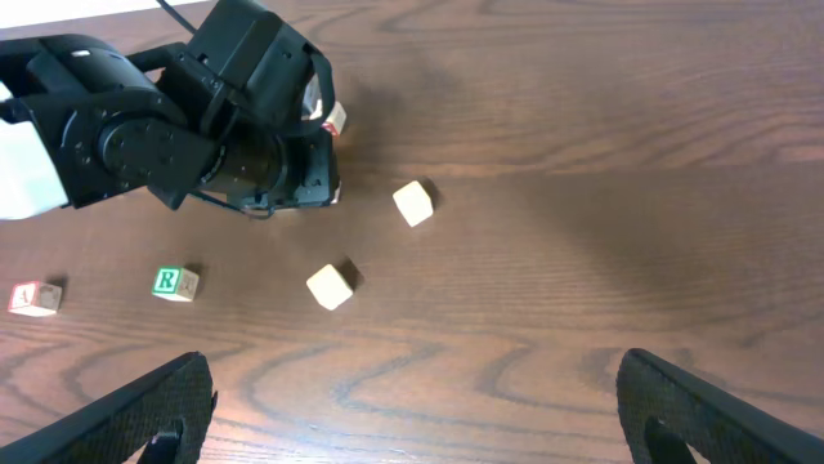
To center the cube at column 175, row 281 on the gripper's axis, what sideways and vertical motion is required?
To line the gripper up with the cube at column 175, row 281 in its own frame, it should move 247 millimetres to the left and 160 millimetres down.
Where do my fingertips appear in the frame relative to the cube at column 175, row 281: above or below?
In the frame, the fingertips are below the cube at column 175, row 281.
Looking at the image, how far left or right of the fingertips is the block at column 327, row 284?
For the block at column 327, row 284: 81 millimetres to the left.
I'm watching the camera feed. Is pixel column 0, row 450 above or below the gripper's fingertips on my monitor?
Pixel column 0, row 450 appears below the gripper's fingertips in the picture.
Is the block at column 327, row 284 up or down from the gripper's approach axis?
To aim directly at the block at column 327, row 284, the end effector must shift, in its own frame, down.
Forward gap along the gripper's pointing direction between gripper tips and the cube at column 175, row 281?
That'd be 302 millimetres.
